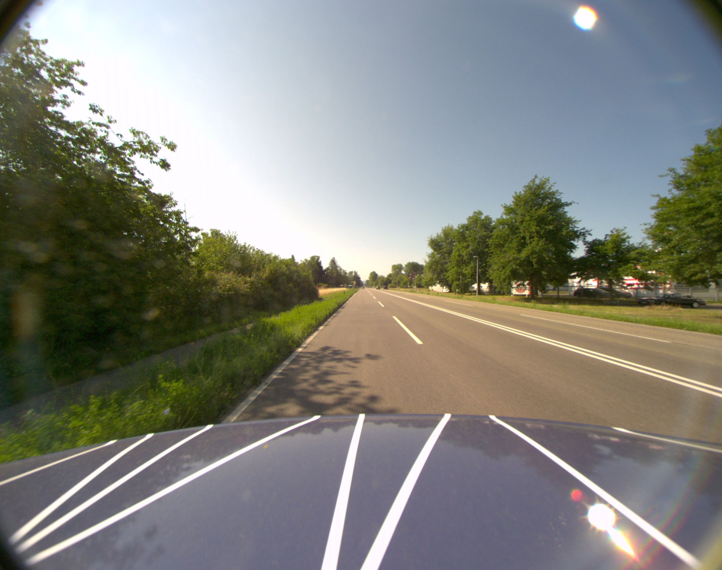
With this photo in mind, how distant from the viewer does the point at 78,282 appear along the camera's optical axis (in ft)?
18.1

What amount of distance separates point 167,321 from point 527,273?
3562cm

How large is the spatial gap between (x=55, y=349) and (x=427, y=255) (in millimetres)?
60767

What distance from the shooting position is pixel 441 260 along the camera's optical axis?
2318 inches

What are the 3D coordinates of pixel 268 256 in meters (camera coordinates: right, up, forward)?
(-9.17, 3.08, 24.75)

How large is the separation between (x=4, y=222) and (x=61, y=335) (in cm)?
231

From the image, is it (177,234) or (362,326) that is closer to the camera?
(177,234)

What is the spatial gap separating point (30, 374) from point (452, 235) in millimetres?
58738

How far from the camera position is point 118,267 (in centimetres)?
658

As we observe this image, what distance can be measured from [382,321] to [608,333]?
798 centimetres

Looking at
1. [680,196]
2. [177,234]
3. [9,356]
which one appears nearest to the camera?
[9,356]

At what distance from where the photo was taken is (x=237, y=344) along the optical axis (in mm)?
6250

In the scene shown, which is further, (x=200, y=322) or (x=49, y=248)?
(x=200, y=322)

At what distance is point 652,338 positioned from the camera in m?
7.80

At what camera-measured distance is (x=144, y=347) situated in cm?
687

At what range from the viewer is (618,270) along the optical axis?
25.6 m

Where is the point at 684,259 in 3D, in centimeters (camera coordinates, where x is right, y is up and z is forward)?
(1507, 134, 1188)

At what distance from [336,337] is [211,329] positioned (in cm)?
558

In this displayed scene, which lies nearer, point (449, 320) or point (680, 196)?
point (449, 320)

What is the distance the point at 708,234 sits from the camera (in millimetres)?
10635

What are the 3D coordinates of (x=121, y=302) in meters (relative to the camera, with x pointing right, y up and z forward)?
(-6.04, -0.36, 6.35)

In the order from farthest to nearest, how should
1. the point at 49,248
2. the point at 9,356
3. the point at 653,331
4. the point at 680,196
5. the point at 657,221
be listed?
the point at 657,221 → the point at 680,196 → the point at 653,331 → the point at 49,248 → the point at 9,356

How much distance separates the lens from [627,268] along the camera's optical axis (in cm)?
2420
